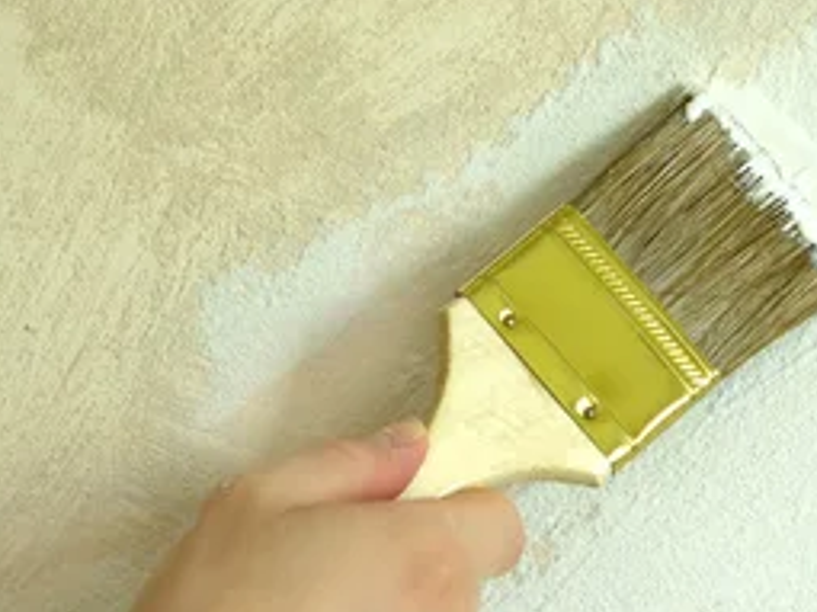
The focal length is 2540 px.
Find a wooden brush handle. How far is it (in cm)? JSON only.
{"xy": [498, 421], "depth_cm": 68.6}
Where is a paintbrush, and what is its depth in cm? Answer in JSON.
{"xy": [626, 309], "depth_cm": 68.1}
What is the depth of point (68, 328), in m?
0.71
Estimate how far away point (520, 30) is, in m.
0.69
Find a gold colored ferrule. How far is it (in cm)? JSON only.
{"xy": [591, 334], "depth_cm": 68.3}
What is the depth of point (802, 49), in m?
0.68
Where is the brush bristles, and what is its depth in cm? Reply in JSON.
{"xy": [709, 238], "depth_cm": 67.7}
